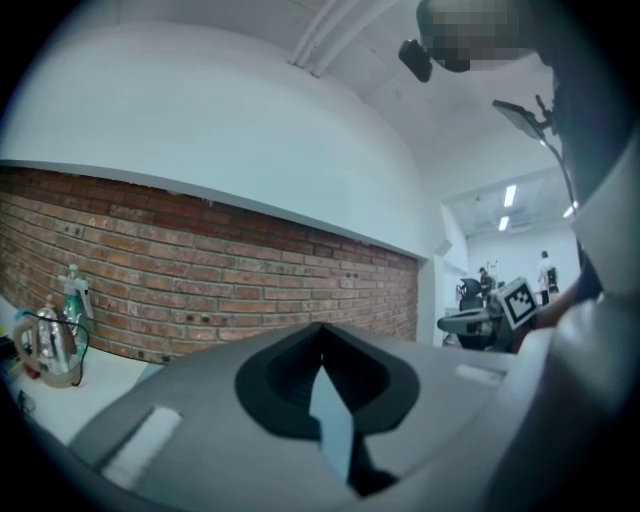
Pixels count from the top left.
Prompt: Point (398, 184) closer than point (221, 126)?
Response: no

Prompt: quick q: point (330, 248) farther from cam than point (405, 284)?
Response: no

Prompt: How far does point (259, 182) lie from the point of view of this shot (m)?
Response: 0.502

